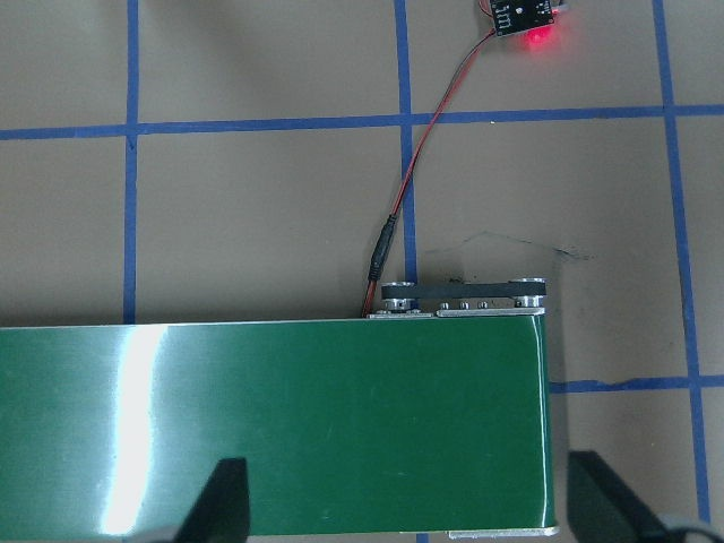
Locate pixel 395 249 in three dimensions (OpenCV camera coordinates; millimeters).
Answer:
(25, -19, 454)

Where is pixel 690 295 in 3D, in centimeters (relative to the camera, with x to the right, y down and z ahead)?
(28.0, 2.2, 45.2)

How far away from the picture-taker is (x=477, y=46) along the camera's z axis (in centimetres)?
47.1

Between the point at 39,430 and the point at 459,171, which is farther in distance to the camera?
the point at 459,171

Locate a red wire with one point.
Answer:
(407, 178)

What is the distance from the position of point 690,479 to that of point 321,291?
349 mm

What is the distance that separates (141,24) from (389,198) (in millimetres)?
275

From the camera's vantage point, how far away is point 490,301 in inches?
16.22

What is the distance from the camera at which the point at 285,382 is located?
38.2 cm

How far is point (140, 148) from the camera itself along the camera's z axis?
46.1cm

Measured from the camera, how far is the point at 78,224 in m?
0.455

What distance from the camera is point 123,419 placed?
0.381 meters

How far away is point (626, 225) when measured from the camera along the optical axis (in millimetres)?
457

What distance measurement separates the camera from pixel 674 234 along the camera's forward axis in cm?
45.6

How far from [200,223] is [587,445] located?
381mm

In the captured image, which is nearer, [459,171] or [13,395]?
[13,395]

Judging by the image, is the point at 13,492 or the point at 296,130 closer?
the point at 13,492

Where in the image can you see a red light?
(542, 41)

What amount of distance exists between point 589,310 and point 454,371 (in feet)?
0.498
